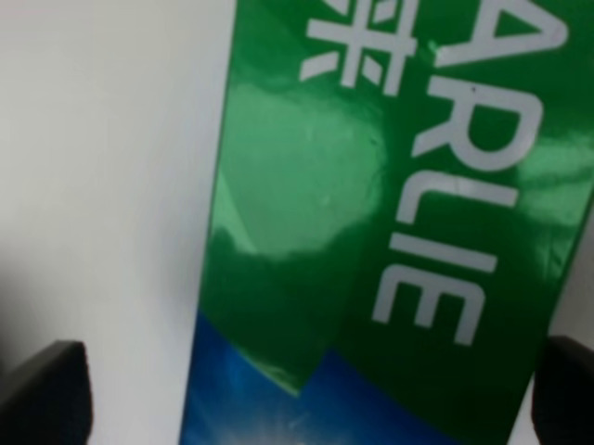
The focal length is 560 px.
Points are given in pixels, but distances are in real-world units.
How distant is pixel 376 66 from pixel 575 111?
0.027 m

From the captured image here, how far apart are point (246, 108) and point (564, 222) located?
4.8 centimetres

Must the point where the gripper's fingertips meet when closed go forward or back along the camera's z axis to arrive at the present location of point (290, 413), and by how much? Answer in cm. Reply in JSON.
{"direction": "back", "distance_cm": 2.4}

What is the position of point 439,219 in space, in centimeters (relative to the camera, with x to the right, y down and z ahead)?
(2.1, -0.1, 8.2)

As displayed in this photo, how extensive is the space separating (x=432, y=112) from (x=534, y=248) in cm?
2.4

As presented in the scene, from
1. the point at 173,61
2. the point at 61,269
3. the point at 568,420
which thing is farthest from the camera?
the point at 61,269

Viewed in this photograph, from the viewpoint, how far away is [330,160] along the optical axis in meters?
0.083

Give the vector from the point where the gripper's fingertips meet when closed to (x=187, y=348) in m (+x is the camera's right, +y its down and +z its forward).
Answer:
(-0.034, 0.002, 0.031)

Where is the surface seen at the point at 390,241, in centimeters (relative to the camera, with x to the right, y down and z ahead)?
(1.4, 0.2, 8.4)

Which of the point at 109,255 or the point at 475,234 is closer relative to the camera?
the point at 475,234

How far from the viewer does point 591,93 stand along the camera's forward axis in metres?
0.074

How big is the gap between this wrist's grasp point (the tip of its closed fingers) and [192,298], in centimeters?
4.3

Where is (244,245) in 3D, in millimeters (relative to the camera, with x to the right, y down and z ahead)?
(-8, 3, 89)

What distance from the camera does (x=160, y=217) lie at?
0.142 m

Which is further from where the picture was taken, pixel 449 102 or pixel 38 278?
pixel 38 278

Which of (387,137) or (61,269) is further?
(61,269)

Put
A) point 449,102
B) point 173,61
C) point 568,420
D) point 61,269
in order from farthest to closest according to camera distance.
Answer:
point 61,269 > point 173,61 > point 568,420 > point 449,102

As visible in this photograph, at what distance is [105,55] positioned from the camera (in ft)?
0.440

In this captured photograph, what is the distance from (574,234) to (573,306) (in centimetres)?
5.5

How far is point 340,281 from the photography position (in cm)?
8.7

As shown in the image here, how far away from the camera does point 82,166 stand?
0.469 feet

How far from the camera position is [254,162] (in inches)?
3.36

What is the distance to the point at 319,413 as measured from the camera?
9.4 centimetres

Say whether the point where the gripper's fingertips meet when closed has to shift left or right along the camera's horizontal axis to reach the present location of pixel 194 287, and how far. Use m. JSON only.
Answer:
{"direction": "left", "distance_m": 0.031}

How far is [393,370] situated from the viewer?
0.089 m
